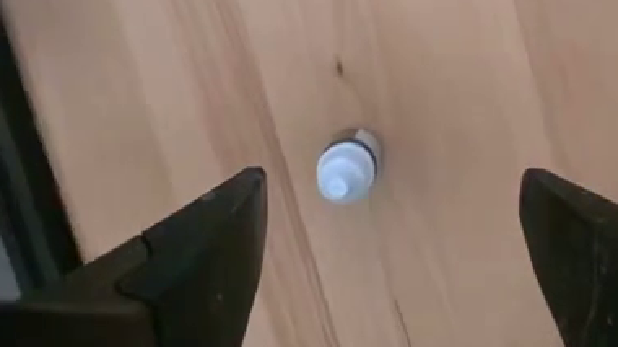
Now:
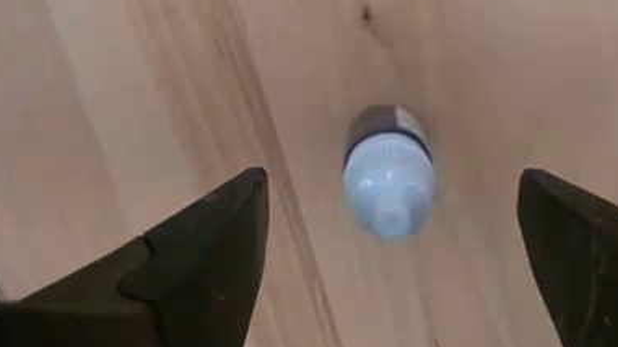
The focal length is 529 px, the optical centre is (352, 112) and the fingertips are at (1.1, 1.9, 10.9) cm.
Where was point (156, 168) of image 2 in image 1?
[197, 169]
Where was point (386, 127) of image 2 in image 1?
[345, 140]
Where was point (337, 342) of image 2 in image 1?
[324, 302]
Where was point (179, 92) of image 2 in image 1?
[214, 115]
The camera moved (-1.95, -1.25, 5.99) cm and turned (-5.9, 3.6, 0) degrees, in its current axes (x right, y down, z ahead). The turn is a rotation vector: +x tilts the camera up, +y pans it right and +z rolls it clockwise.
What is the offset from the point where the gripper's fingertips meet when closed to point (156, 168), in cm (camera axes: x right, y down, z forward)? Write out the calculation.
Same point in image 1: (197, 169)
Lens distortion: small
Without the rotation = (197, 169) rotated by (5.9, -3.6, 0) degrees = (161, 115)
Parallax in y = 115 − 168 = -53 px
Pixels from centre = 115 − 112 = 3 px
Depth = (focal length × move down − pixels from centre × move ahead) / parallax = (529 × (-1.25) − 3 × 5.99) / (-53) = (-661.25 − 17.97) / (-53) = -679.22 / (-53) = 12.8 cm
Right of the camera = (x − centre x) × depth / focal length = (156 − 352) × 12.8 / 529 = -4.7 cm
Down from the camera = (y − centre y) × depth / focal length = (168 − 112) × 12.8 / 529 = 1.4 cm
From the fingertips = (right, down, depth) − fingertips = (-4.7, 1.4, 12.8) − (1.1, 1.9, 10.9) = (-5.8, -0.5, 1.9) cm
Between the fingers? no
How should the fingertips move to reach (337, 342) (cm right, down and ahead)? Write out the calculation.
Same point in image 1: (324, 302)
Lens distortion: small
Without the rotation = (324, 302) rotated by (5.9, -3.6, 0) degrees = (292, 243)
Parallax in y = 243 − 342 = -99 px
Pixels from centre = 243 − 112 = 131 px
Depth = (focal length × move down − pixels from centre × move ahead) / parallax = (529 × (-1.25) − 131 × 5.99) / (-99) = (-661.25 − 784.69) / (-99) = -1445.94 / (-99) = 14.6 cm
Right of the camera = (x − centre x) × depth / focal length = (337 − 352) × 14.6 / 529 = -0.4 cm
Down from the camera = (y − centre y) × depth / focal length = (342 − 112) × 14.6 / 529 = 6.3 cm
From the fingertips = (right, down, depth) − fingertips = (-0.4, 6.3, 14.6) − (1.1, 1.9, 10.9) = (-1.5, 4.4, 3.7) cm
Between the fingers? no
